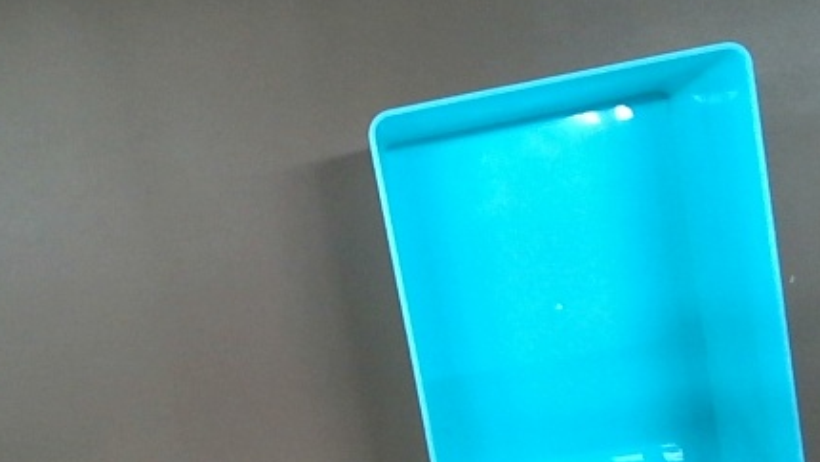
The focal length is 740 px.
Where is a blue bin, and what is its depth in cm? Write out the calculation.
Pixel: (580, 224)
Endpoints: (410, 351), (778, 284)
Span in pixels = sqrt((778 - 410)**2 + (351 - 284)**2) = 374 px
Real span ~ 25.4 cm
Distance = focal length * real span / span in pixels = 740 * 25.4 / 374 = 50.3 cm
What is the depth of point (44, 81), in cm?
55.0
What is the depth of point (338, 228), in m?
0.56
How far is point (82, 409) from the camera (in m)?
0.58
